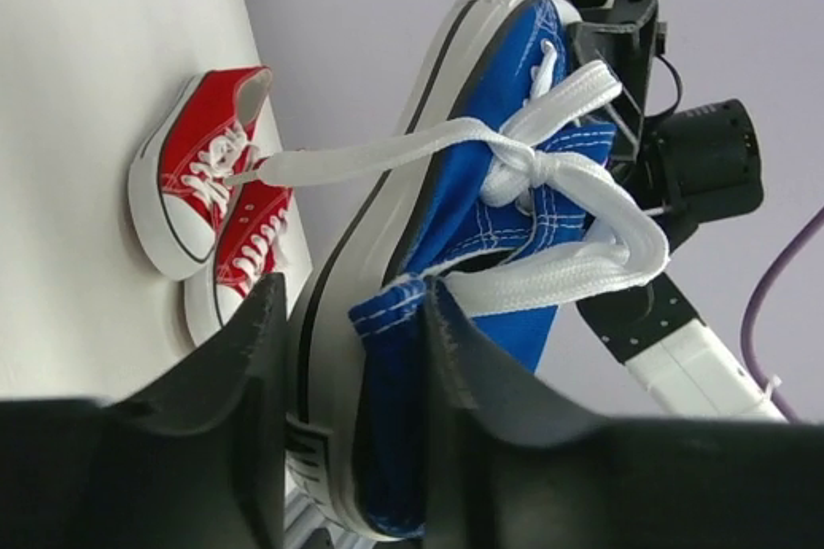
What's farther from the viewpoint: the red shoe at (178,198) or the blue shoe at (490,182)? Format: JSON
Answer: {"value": "red shoe"}
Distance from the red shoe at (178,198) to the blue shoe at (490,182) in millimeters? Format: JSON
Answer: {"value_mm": 375}
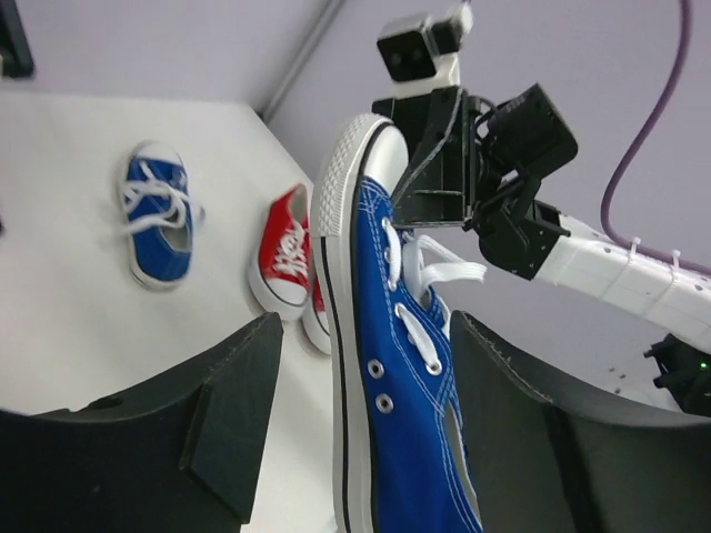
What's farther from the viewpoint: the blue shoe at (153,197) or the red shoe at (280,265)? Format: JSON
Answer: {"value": "red shoe"}
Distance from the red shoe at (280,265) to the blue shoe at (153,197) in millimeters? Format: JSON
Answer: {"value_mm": 192}
